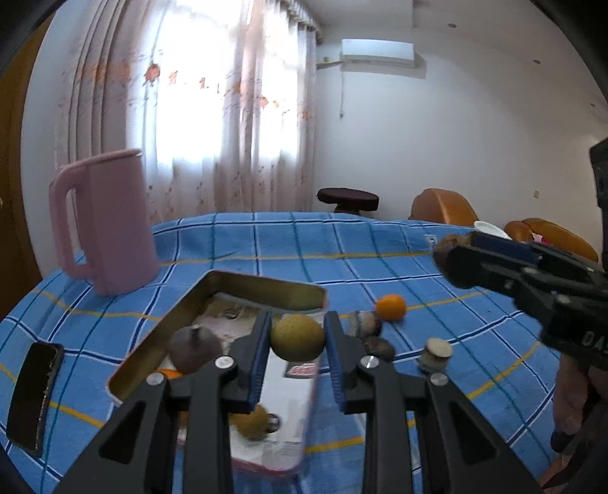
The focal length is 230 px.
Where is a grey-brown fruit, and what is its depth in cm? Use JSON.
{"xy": [195, 348], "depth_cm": 16.2}
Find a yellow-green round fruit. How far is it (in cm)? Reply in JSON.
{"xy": [297, 337], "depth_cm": 10.4}
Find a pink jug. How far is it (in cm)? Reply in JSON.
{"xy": [105, 224], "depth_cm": 24.2}
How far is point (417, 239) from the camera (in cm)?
46.0
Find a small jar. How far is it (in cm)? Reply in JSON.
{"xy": [437, 353], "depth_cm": 18.5}
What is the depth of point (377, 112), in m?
2.06
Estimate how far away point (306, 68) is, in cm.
177.1
